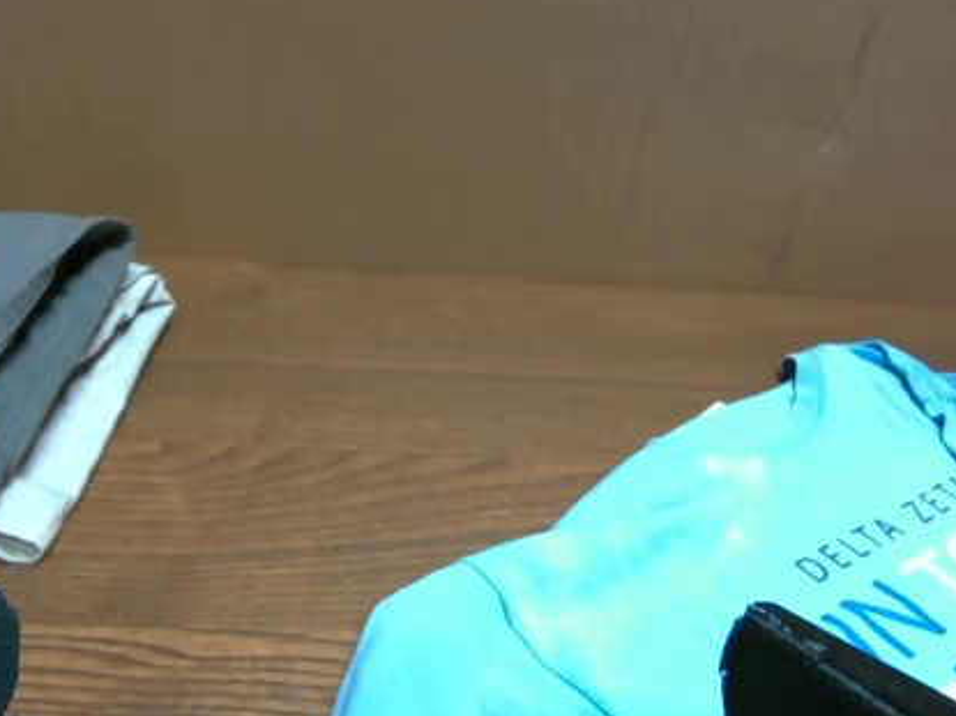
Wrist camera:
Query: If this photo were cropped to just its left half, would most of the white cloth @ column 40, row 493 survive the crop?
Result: yes
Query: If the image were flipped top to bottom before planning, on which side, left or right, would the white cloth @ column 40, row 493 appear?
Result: left
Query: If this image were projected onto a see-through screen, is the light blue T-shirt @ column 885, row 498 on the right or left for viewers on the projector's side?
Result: right
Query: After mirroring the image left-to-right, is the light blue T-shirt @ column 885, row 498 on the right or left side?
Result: left
